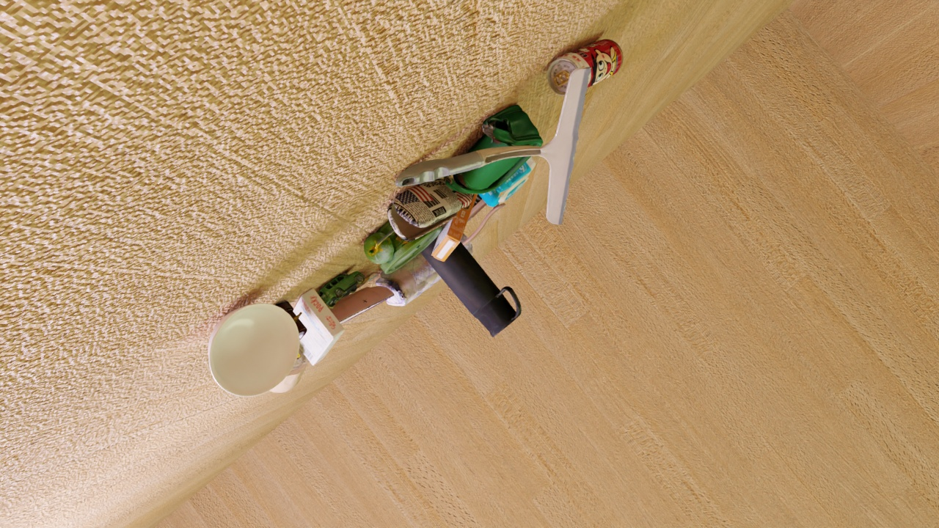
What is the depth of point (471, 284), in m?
1.118
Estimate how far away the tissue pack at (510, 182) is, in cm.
123.0
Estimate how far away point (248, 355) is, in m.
0.812
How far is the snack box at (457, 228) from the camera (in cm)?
110.5
